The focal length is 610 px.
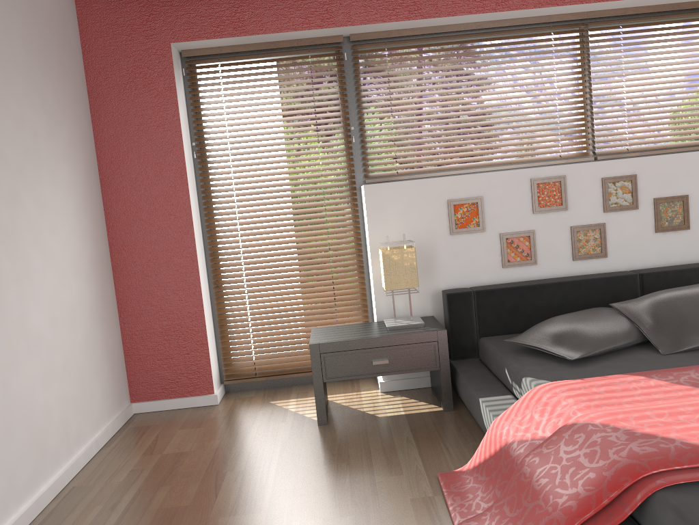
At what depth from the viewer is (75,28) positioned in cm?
335

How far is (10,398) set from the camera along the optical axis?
7.66 feet

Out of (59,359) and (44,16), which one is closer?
(59,359)

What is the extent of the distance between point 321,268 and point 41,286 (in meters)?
1.59

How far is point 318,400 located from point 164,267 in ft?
4.03

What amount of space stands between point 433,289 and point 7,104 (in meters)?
2.29

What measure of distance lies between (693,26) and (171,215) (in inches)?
131

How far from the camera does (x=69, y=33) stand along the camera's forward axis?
3267 mm

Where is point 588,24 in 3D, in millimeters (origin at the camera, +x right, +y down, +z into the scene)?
(1441, -1428, 3645)

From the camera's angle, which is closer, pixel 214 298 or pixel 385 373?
pixel 385 373

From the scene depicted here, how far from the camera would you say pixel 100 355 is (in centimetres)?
323

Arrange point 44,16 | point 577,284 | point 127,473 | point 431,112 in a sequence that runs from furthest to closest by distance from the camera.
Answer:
1. point 431,112
2. point 577,284
3. point 44,16
4. point 127,473

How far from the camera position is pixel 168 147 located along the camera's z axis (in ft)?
11.4

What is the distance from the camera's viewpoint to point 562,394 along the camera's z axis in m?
2.21

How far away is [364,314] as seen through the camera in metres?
3.76

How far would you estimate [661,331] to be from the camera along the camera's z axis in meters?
2.74

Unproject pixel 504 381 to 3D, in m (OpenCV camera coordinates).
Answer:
(0.73, 0.56, 2.86)

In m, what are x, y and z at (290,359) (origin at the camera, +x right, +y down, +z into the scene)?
(-0.37, 0.61, 3.79)

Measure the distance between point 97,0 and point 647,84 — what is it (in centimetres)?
326

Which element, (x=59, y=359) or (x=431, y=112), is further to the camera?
(x=431, y=112)

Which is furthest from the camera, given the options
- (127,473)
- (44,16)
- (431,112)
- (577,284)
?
(431,112)

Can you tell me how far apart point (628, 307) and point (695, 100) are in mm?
1645

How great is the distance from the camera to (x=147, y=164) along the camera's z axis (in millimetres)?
3474
